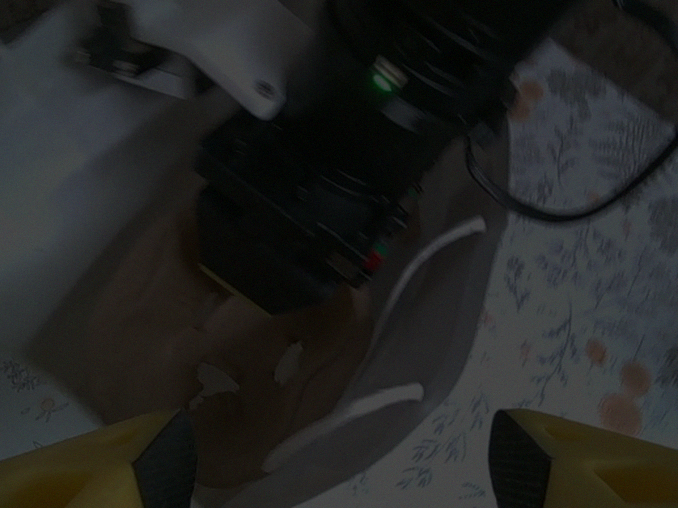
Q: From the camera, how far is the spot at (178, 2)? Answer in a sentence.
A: From the lens, the spot at (178, 2) is about 0.167 m away.
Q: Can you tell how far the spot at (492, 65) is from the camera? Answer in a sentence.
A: Judging by eye, the spot at (492, 65) is 0.128 m from the camera.
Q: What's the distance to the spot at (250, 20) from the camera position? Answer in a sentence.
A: The spot at (250, 20) has a depth from the camera of 0.169 m.
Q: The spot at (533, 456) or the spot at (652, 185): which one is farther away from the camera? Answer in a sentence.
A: From the camera's viewpoint, the farther of the spot at (533, 456) and the spot at (652, 185) is the spot at (652, 185).
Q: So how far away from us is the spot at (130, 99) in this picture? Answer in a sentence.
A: The scene depth at the spot at (130, 99) is 0.194 m.
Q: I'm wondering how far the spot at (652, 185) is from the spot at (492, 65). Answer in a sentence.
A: Measured in 3D, the distance from the spot at (492, 65) to the spot at (652, 185) is 0.516 m.
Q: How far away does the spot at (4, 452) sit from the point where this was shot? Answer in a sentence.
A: The distance from the camera to the spot at (4, 452) is 0.345 m.
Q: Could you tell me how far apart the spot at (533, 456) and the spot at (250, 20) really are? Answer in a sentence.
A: Going straight from the spot at (533, 456) to the spot at (250, 20) covers 0.155 m.
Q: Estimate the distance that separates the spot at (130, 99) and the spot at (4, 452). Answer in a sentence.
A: The spot at (130, 99) and the spot at (4, 452) sit about 0.288 m from each other.
